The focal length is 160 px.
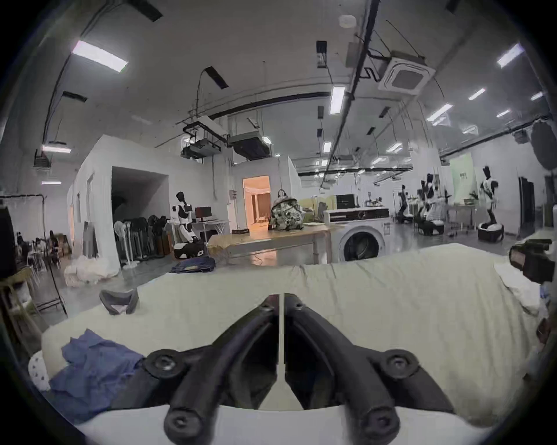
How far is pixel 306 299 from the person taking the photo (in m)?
0.55

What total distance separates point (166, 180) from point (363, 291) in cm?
549.0

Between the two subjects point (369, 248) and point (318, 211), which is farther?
point (318, 211)

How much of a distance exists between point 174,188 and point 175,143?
2.29 metres

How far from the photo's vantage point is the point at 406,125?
474.3cm

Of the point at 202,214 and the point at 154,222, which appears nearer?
the point at 154,222

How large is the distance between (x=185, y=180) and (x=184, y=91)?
315.3 cm

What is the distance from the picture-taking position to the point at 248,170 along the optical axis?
6635 mm

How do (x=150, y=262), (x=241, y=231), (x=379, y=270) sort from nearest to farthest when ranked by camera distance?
(x=379, y=270)
(x=241, y=231)
(x=150, y=262)

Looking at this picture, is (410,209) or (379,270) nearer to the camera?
(379,270)

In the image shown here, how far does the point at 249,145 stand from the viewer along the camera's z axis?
5.22 m

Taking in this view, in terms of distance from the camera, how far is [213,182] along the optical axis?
19.948 feet

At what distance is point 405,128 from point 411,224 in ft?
13.54

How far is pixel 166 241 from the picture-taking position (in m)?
3.99

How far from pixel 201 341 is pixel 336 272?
648mm

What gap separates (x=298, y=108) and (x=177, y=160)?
516.7 cm

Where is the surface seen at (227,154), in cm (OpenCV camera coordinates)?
(-210.9, -282.7, 620.3)

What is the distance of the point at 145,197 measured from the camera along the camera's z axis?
14.581ft

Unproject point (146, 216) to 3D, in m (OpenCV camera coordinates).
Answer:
(-4.464, -0.219, 4.447)

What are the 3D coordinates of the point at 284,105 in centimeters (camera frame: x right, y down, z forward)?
(24.1, -474.4, 554.1)

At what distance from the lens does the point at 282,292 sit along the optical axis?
61.5 centimetres

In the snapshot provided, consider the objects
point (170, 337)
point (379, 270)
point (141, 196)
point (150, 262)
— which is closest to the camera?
point (170, 337)

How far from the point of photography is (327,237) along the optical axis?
1418 millimetres
